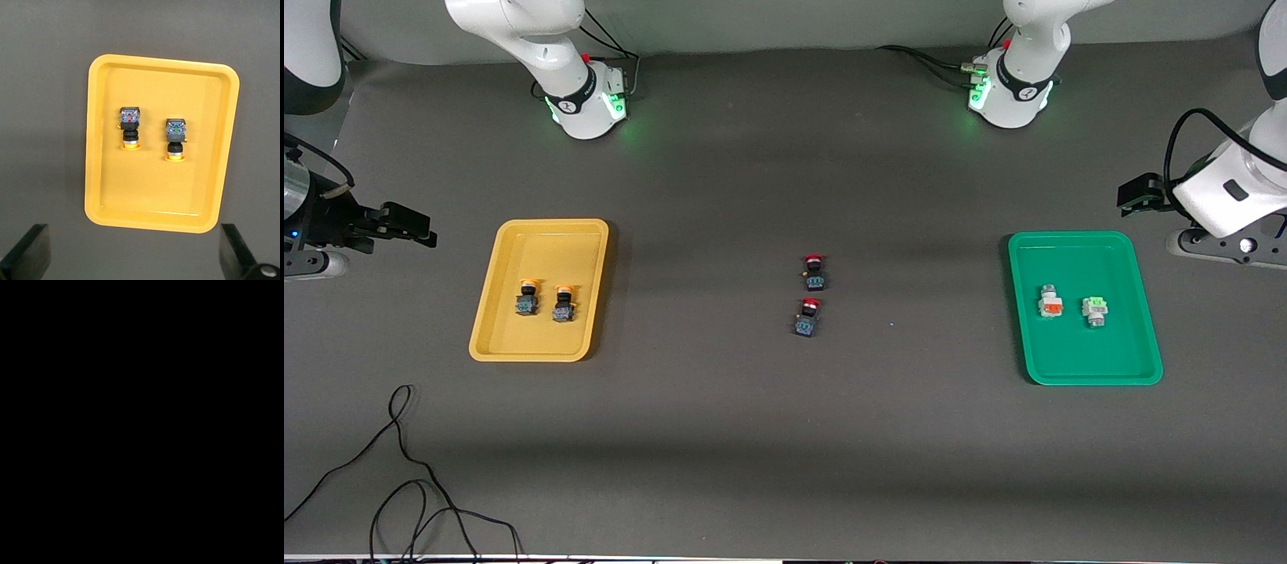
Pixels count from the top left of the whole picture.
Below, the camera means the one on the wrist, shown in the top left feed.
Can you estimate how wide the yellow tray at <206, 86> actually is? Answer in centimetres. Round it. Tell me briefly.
Probably around 26 centimetres.
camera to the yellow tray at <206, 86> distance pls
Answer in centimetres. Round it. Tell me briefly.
Depth: 53 centimetres.
